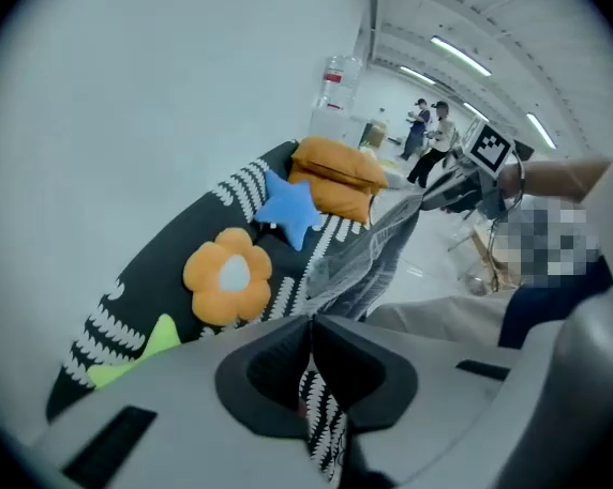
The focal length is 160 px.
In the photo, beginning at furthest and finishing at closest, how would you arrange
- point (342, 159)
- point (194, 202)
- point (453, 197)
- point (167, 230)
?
point (342, 159)
point (194, 202)
point (167, 230)
point (453, 197)

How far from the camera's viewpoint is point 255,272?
0.583 m

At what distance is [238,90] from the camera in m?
0.381

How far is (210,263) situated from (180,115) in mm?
398

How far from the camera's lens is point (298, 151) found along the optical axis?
76.6 centimetres

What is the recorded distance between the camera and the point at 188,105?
27.0 cm

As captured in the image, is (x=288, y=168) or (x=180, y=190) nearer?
(x=180, y=190)

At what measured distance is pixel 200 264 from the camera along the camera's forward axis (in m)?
0.389

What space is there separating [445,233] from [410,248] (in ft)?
2.985

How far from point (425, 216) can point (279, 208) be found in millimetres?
2273

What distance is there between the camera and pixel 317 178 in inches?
33.51

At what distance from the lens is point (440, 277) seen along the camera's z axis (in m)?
1.354

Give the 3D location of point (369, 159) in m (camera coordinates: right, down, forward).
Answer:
(0.362, -0.489, 0.828)

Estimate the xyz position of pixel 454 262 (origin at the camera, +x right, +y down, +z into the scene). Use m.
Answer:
(1.766, 0.244, 1.521)

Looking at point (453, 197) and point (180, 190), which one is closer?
point (453, 197)

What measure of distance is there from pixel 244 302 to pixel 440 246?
217.9cm

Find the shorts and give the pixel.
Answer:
(374, 253)

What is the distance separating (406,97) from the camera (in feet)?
9.170
